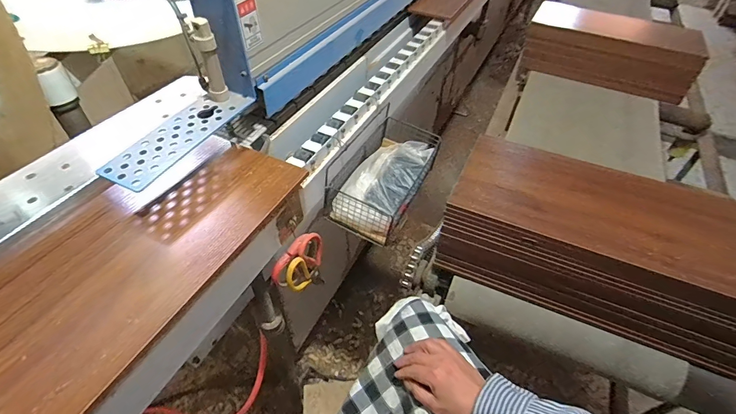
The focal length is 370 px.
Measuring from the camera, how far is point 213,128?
1.758 feet

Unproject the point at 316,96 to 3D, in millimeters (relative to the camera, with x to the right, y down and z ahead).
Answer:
(-100, -217, 727)

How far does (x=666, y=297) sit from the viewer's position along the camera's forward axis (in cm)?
55.5

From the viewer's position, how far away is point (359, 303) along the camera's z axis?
1.458 meters

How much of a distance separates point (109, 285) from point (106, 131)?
299 millimetres

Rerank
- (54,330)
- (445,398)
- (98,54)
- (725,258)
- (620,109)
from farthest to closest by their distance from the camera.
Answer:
(620,109)
(98,54)
(725,258)
(445,398)
(54,330)

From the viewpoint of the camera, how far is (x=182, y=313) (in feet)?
1.339

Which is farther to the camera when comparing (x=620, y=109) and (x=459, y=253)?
(x=620, y=109)

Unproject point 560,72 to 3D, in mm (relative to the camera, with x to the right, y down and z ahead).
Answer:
(727, -506, 1404)

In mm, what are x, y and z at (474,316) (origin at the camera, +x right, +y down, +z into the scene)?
(204, 210, 717)

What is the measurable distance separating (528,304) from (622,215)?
0.219 metres

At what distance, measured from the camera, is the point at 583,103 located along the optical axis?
3.811 ft

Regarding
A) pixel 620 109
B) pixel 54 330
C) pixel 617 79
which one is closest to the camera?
pixel 54 330

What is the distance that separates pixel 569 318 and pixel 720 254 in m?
0.240

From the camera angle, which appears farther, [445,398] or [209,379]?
[209,379]

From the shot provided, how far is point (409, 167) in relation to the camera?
792 mm

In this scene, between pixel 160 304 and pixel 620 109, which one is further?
pixel 620 109

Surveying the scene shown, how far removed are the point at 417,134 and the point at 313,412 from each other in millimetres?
721

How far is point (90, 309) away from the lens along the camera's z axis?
0.398 metres

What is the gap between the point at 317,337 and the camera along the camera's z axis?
1.330 meters

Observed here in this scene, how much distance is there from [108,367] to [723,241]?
2.793ft

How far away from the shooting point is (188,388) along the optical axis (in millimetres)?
1209

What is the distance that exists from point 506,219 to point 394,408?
1.130 feet
